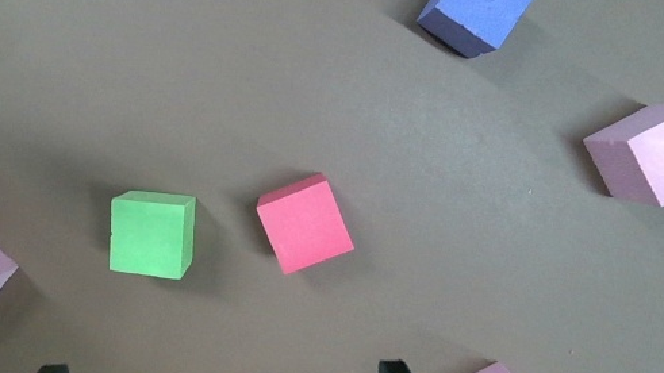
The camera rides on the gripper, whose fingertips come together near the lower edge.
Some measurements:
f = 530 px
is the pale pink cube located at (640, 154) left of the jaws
nope
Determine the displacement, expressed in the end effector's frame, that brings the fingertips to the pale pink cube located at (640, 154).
right: 30.3 centimeters, up: 5.0 centimeters, forward: 23.6 centimeters
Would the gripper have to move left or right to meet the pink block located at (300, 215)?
right
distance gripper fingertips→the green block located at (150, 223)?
around 26.3 centimeters
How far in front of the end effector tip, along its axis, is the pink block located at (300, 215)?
around 24.8 centimeters
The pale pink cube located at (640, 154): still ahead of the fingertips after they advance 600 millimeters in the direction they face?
nope
